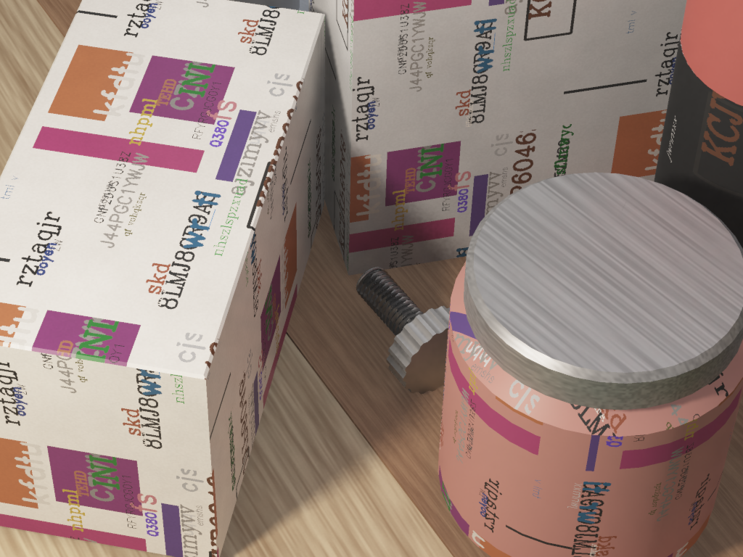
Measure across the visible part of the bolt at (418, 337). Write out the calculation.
Real size: about 3.7 cm
Endpoints: (396, 283), (438, 385)
Size in pixels = sqrt((438 - 396)^2 + (385 - 283)^2) = 110 px
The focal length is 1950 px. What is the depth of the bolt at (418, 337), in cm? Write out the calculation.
Distance = focal length * real size / size in pixels = 1950 * 3.7 / 110 = 65.6 cm
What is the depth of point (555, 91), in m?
0.62
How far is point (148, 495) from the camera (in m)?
0.56
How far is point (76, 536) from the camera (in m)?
0.58
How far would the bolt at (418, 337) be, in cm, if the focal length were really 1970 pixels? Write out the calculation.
Distance = focal length * real size / size in pixels = 1970 * 3.7 / 110 = 66.3 cm
